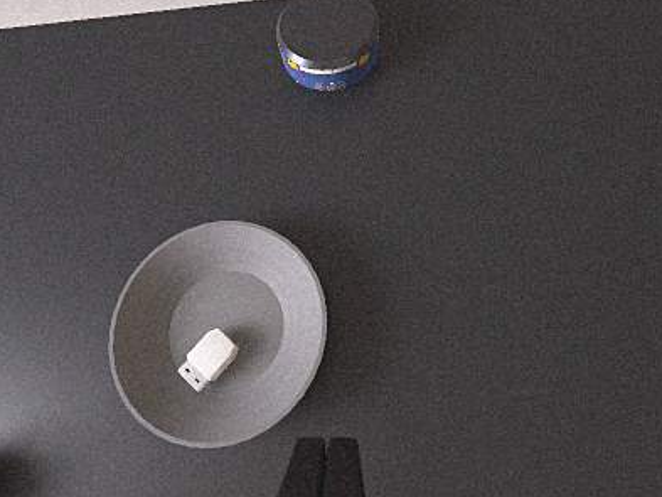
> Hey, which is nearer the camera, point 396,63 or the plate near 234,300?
plate near 234,300
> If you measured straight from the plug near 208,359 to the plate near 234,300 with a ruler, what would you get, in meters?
0.044
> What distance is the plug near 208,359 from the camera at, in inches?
11.7
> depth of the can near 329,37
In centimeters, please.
34.0
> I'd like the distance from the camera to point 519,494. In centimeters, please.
26.6
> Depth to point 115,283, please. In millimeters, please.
337
